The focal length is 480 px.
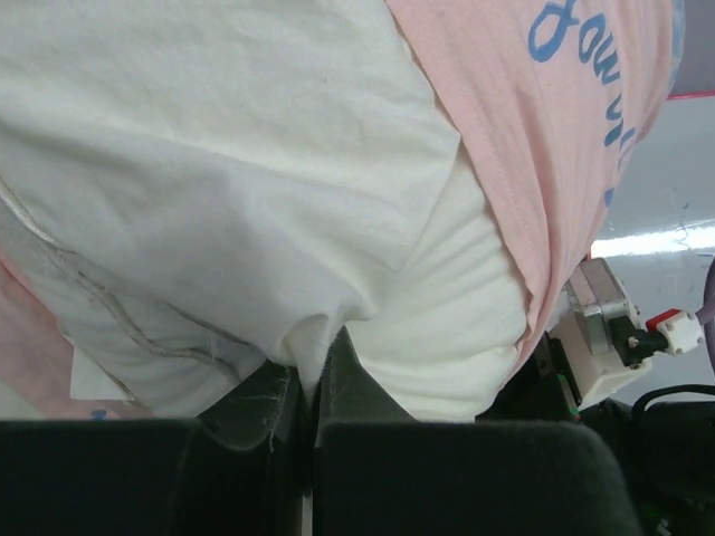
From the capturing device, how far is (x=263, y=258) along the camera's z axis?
0.361ft

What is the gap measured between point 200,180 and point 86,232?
0.105 feet

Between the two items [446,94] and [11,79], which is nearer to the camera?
[11,79]

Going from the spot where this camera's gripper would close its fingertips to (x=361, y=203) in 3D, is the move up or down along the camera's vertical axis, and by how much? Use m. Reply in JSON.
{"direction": "up", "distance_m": 0.037}

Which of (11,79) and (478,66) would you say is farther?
(478,66)

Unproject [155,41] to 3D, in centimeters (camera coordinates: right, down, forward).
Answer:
(-4.7, -5.2, 11.0)

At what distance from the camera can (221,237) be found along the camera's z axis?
0.11 meters

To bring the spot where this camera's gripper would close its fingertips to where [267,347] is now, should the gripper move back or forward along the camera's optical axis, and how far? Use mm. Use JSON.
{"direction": "back", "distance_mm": 35}

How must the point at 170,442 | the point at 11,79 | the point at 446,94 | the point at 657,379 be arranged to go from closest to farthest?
the point at 170,442
the point at 11,79
the point at 446,94
the point at 657,379

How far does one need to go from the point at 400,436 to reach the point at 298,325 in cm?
8.2

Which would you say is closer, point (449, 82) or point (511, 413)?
point (449, 82)

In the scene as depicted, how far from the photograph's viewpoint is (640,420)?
0.31m

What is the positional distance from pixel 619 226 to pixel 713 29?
1.095ft

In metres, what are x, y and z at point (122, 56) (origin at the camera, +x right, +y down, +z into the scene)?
(-0.054, -0.048, 0.108)

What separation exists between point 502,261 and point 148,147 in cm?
12.3

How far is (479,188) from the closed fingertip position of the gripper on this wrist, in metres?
0.07

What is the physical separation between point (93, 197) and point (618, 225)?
0.66 m

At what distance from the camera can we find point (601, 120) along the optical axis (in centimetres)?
19.7

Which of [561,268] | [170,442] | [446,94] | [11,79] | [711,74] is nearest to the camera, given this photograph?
[170,442]

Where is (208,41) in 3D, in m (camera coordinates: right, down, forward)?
(-0.035, -0.053, 0.112)

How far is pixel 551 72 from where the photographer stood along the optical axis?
0.545 ft

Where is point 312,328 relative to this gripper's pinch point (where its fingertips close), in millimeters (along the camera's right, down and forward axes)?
(1, -6, -34)

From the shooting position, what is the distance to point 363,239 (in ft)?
0.41

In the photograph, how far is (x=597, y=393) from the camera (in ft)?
0.90

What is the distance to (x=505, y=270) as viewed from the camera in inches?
6.99

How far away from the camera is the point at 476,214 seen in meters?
0.16

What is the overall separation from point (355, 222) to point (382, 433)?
0.09 m
